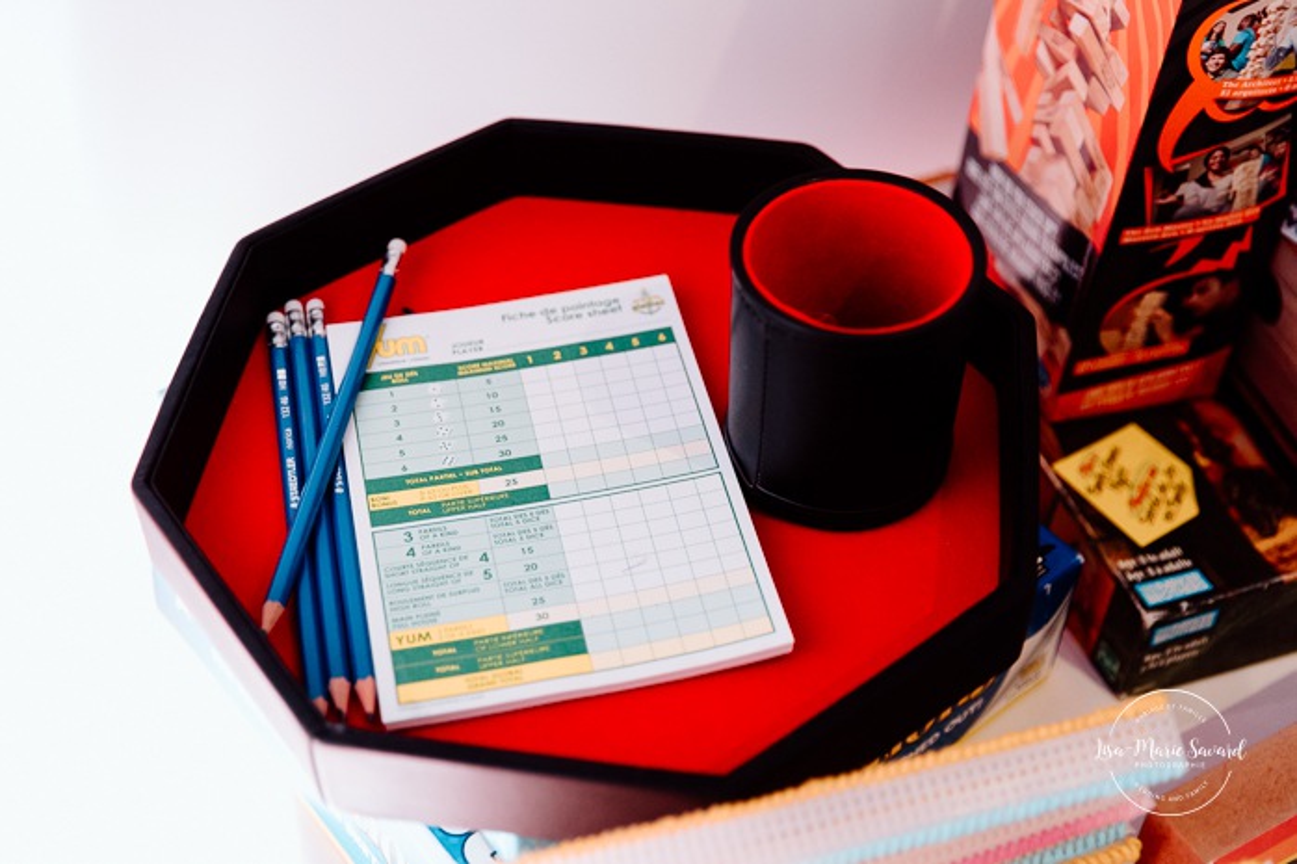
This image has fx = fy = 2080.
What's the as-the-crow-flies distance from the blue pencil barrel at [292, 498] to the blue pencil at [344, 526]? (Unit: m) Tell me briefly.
I get 0.023 meters.
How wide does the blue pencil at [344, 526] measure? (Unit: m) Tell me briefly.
Something like 0.006 meters.
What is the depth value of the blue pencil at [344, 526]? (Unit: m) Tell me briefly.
0.725 meters.
